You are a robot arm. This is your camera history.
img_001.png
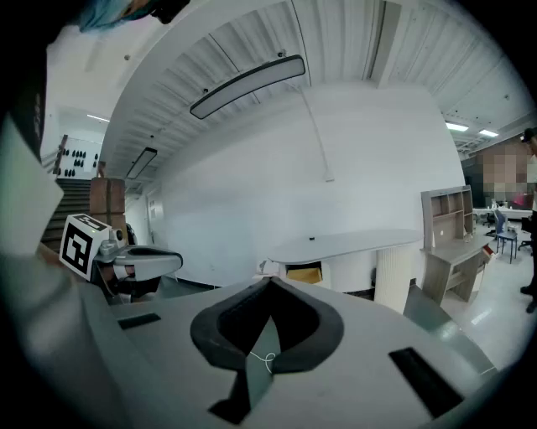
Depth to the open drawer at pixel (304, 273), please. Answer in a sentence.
Its depth is about 2.8 ft.
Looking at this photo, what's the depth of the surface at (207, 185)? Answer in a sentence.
That's 5.6 ft.
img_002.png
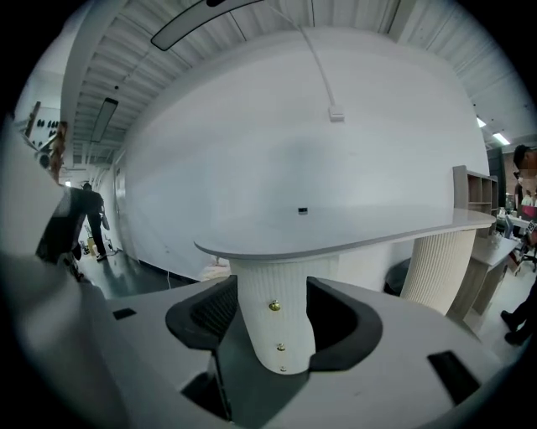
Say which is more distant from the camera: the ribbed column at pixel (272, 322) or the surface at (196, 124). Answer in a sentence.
It would be the surface at (196, 124).
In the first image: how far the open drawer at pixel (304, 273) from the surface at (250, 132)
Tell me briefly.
About 5.5 ft, straight-line.
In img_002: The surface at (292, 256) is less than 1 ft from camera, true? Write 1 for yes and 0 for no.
1
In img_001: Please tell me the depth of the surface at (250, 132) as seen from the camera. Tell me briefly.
Estimated at 4.8 ft.
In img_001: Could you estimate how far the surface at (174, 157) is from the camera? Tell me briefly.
Roughly 6.6 ft from the viewpoint.
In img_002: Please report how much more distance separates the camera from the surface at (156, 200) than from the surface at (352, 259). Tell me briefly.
1.4 ft, approximately.
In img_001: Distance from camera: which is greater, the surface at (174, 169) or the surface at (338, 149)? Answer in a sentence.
The farther one is the surface at (174, 169).
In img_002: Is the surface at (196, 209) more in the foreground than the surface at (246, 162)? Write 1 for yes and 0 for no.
0
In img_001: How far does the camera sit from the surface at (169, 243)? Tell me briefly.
6.9 ft or so.
